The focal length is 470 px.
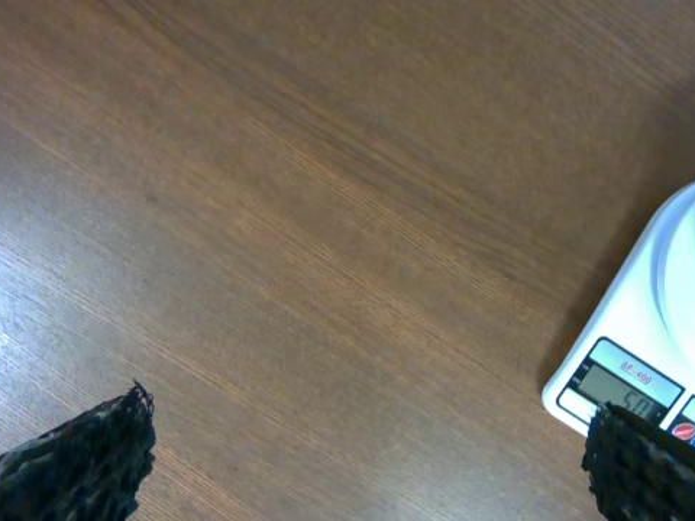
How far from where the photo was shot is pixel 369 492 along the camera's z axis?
12.36 inches

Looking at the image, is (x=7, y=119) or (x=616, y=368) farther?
(x=7, y=119)

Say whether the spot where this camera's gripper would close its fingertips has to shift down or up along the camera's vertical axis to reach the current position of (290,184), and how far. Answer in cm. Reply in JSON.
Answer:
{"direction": "up", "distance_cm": 8.6}

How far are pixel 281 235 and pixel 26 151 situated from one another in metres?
0.178

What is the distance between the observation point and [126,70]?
328 mm

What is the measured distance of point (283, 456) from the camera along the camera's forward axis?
0.315 meters

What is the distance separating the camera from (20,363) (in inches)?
12.56

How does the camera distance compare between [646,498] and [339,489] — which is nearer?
[646,498]

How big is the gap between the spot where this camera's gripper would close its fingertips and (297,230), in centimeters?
23.7

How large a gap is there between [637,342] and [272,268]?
0.246 metres

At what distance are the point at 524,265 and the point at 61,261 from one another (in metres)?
0.312

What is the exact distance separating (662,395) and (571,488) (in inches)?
3.48

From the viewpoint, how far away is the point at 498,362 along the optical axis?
0.317 meters

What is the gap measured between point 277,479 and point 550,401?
7.44 inches

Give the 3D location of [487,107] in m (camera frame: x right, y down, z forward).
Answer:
(0.099, -0.108, 0.326)

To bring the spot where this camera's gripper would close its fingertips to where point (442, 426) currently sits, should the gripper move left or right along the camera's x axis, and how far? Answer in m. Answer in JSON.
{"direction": "right", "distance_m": 0.059}

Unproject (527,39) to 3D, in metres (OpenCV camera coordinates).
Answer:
(0.130, -0.159, 0.329)

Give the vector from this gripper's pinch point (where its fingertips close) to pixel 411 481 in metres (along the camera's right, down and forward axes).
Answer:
(0.038, 0.115, 0.219)

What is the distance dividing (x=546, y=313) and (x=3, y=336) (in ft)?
1.191

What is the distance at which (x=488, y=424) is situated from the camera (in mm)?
315

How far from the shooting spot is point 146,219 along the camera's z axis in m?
0.323

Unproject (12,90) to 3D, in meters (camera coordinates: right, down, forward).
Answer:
(-0.224, -0.114, 0.328)

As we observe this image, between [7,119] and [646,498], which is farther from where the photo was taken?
[7,119]

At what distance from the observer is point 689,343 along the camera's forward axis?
285mm

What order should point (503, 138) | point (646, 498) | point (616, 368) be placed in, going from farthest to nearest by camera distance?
point (503, 138), point (616, 368), point (646, 498)

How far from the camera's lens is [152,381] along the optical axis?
0.318 metres

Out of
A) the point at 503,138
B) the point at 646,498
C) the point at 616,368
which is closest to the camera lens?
the point at 646,498
